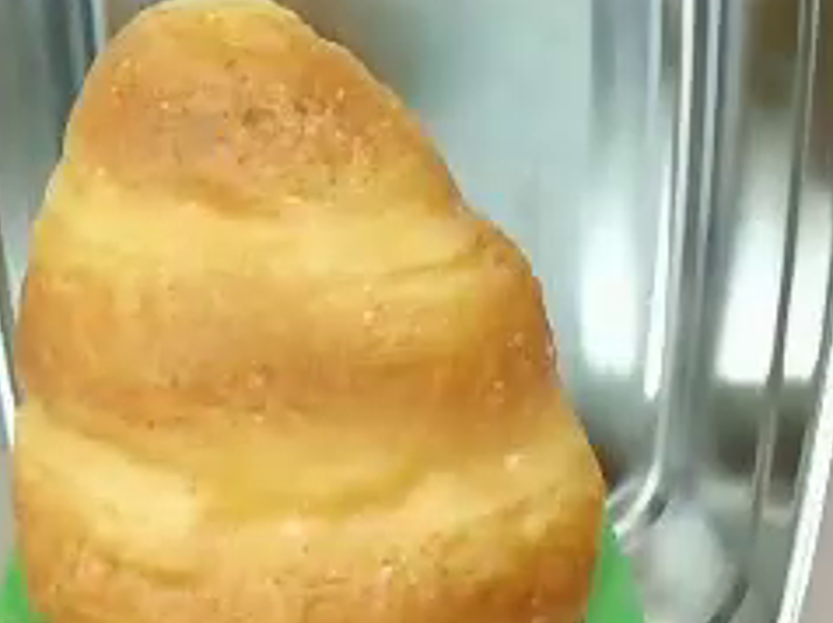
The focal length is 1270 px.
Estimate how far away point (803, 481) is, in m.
0.194
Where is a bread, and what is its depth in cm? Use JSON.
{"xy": [313, 488], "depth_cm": 9.6}
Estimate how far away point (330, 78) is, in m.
0.102
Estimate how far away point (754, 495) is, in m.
0.209
